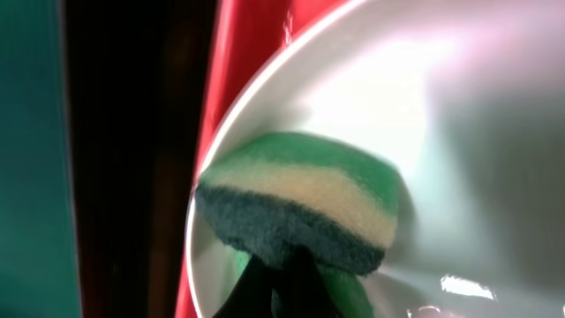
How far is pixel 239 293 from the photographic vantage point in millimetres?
64

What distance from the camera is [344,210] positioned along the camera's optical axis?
8.1cm

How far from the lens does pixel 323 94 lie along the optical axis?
0.077 meters

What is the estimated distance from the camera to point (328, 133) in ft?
0.266

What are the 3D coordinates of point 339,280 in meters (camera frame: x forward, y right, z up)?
(0.091, 0.018, -0.039)

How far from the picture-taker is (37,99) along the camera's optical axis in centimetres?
11.0

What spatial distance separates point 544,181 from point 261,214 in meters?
0.077

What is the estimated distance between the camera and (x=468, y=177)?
79 mm

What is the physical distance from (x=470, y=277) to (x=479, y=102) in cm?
5.6

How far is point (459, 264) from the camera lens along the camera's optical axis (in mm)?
89

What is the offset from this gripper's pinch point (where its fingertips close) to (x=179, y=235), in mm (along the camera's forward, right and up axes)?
(17, -40, 4)

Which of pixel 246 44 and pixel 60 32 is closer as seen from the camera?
pixel 246 44

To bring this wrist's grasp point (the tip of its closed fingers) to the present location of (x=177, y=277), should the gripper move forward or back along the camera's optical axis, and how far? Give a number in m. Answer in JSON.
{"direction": "forward", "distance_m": 0.023}

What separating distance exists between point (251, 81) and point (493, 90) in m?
0.061

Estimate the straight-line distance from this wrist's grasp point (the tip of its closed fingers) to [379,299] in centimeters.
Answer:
3.7

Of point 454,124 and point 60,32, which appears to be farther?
point 60,32

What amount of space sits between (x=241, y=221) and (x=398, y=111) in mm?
53

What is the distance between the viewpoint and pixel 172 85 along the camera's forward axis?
95 millimetres

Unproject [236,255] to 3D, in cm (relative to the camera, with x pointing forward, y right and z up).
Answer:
(9.7, -1.6, -3.3)

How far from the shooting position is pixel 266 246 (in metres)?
0.082

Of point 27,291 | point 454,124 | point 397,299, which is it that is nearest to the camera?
point 454,124

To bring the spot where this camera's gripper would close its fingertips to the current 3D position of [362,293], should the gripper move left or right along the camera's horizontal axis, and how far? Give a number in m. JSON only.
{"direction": "right", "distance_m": 0.028}

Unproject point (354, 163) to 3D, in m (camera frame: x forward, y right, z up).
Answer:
(0.082, 0.020, -0.001)

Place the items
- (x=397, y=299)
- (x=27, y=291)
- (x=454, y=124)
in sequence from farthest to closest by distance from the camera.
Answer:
1. (x=27, y=291)
2. (x=397, y=299)
3. (x=454, y=124)

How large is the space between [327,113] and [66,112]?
0.100 meters

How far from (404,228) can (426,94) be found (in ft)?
0.134
